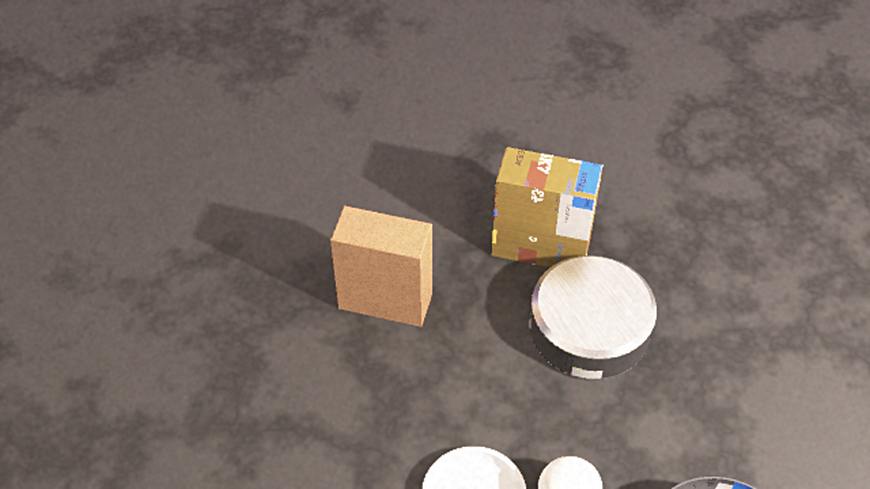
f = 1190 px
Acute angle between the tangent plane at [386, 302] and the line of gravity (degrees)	0
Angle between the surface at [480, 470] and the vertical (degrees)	90
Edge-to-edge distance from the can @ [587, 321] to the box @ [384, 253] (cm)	7.2
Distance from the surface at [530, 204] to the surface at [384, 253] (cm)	11.2
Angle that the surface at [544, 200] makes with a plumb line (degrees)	0
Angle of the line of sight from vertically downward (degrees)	37
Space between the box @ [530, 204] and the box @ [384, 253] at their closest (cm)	5.5
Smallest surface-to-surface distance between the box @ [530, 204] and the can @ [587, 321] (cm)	0.5
